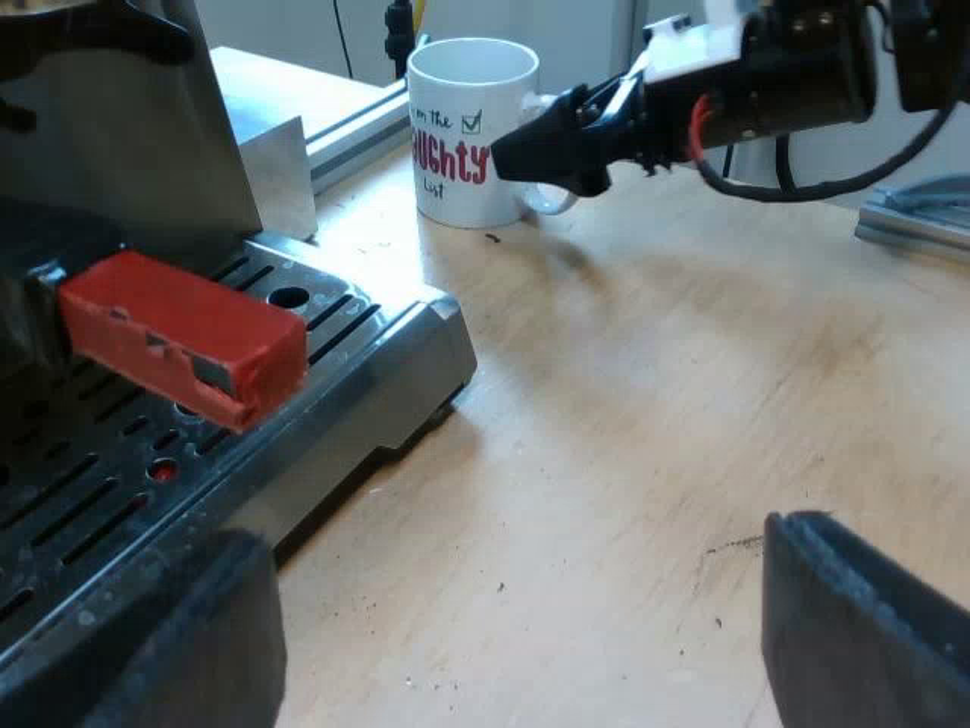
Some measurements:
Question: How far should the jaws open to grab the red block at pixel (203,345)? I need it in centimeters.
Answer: About 2.4 cm

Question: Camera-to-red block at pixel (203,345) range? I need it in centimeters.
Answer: About 16.7 cm

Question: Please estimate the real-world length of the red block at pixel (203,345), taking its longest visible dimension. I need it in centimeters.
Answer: About 5.0 cm

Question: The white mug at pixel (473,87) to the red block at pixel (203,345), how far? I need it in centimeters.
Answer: About 40.7 cm

